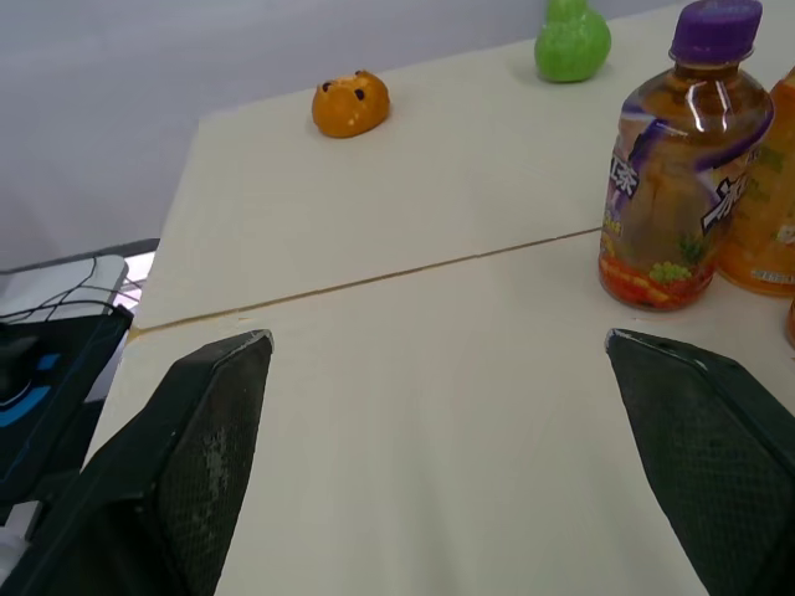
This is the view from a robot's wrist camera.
Query: If the gripper traveled in a straight line from the camera to each object, which trip would be longer, the orange bun toy at (349,104) or the purple-cap bottle at (716,30)?
Result: the orange bun toy
Query: Tap the purple-capped bottle at (693,123) on its left side, camera view. Does the purple-capped bottle at (693,123) end up farther or closer, relative to the orange bun toy at (349,104)?
Result: farther
Query: Someone named the side of the green pear at (573,44) that the orange bun toy at (349,104) is on and got it right. Which side did they name, left or right?
Result: left
Query: First claim: the purple-cap bottle at (716,30) is nearer the camera than the green pear at (573,44). Second claim: the green pear at (573,44) is nearer the camera than the purple-cap bottle at (716,30). Which is false, the first claim or the second claim?
Result: the second claim
Query: Which half of the photo would you search to find the purple-cap bottle at (716,30), right or left?
Result: right
Query: If the image were mistakenly rotated a full 360 degrees, which side of centre would the green pear at (573,44) land on, right or left?
Result: right
